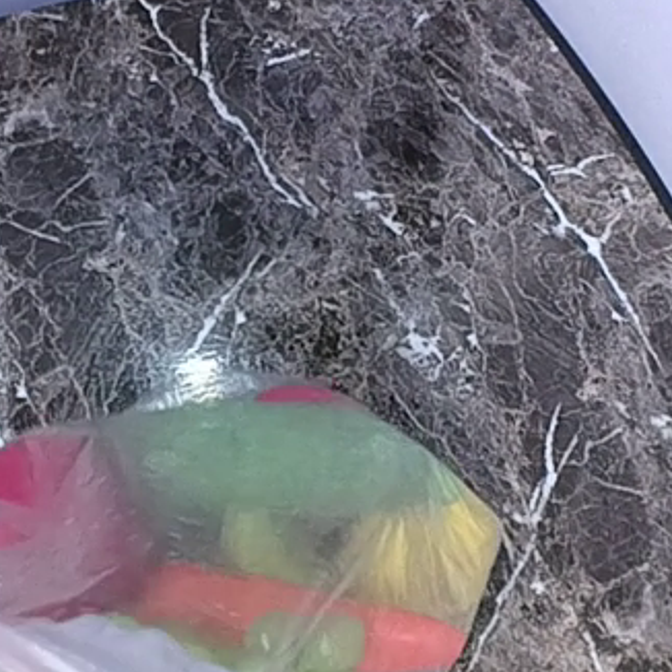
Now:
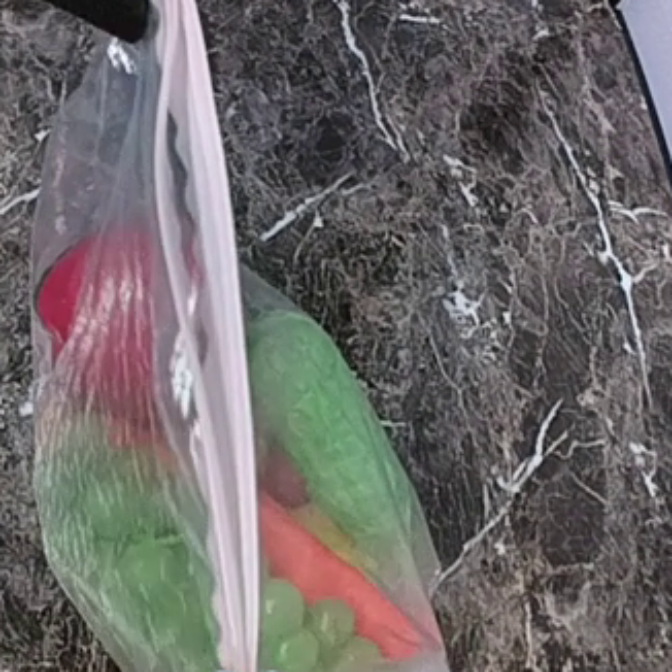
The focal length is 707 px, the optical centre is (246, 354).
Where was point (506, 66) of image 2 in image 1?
[393, 69]
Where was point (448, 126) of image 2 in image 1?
[350, 159]
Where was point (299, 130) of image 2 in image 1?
[195, 227]
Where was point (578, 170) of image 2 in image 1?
[503, 147]
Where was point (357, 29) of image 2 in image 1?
[226, 95]
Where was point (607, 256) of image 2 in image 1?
[563, 227]
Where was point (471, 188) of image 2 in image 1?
[393, 216]
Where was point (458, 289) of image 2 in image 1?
[410, 331]
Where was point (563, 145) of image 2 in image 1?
[480, 127]
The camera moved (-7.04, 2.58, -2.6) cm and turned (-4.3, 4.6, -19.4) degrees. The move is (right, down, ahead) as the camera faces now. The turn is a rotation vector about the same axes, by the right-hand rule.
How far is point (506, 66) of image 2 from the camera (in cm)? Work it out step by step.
In image 1: (393, 69)
Lens distortion: too large to triangulate
Depth ~ 54.6 cm
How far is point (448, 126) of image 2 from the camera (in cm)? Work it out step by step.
In image 1: (350, 159)
Lens distortion: too large to triangulate
Depth ~ 50.6 cm
